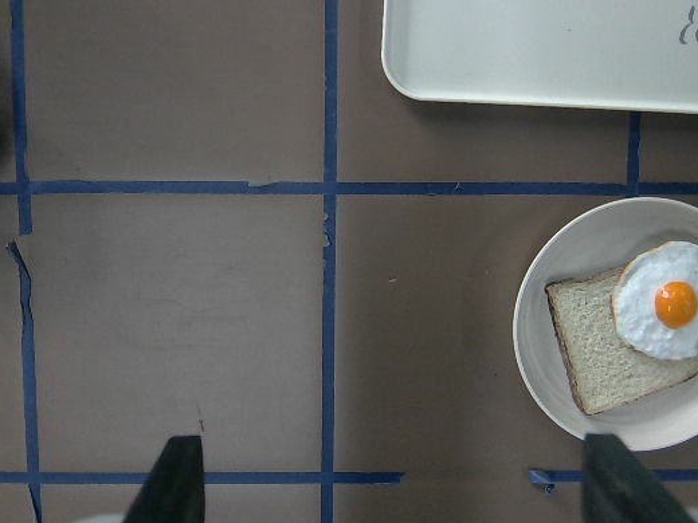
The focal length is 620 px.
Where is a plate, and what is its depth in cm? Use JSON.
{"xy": [606, 238], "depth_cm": 48.9}
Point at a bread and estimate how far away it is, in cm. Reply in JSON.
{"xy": [611, 373], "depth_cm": 48.8}
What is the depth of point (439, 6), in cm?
47.8
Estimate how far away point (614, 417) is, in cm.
49.8
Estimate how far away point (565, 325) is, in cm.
48.4
